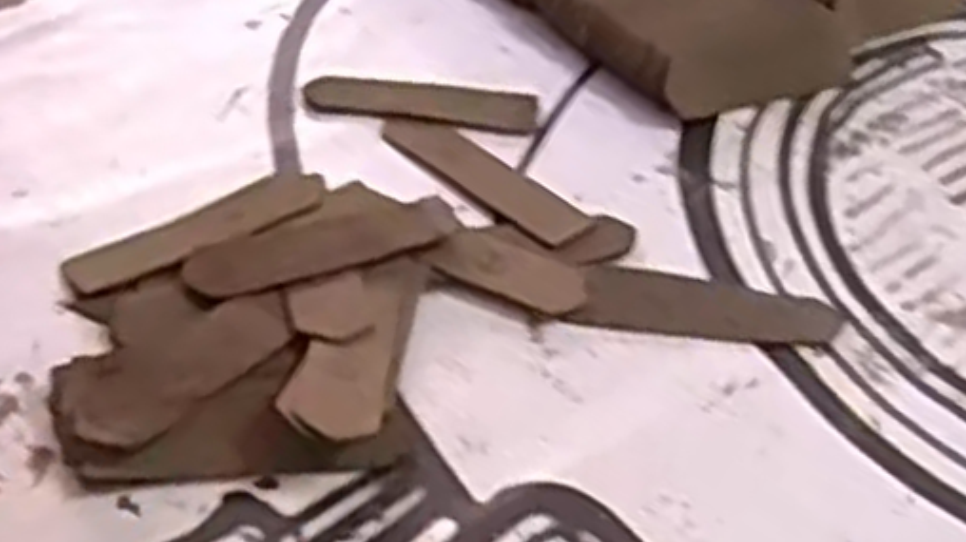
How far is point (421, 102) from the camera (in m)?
0.57
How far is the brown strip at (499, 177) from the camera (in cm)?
53.0
